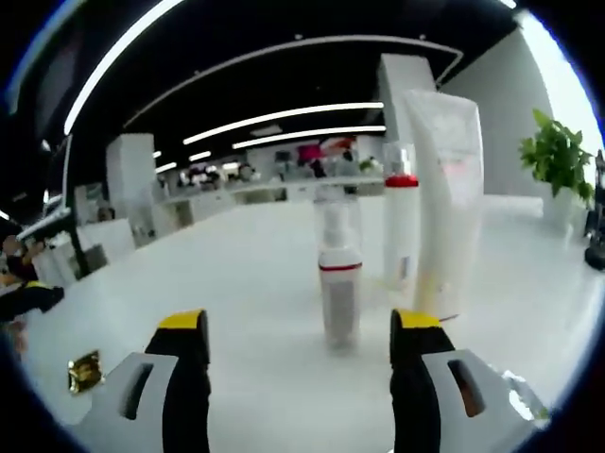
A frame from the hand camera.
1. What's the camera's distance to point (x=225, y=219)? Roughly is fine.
~74 centimeters
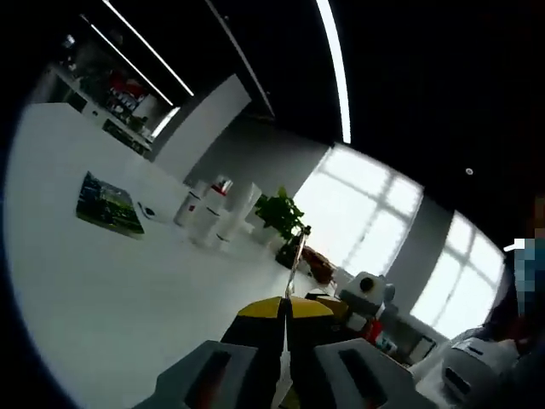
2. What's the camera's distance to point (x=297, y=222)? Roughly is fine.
~115 centimeters
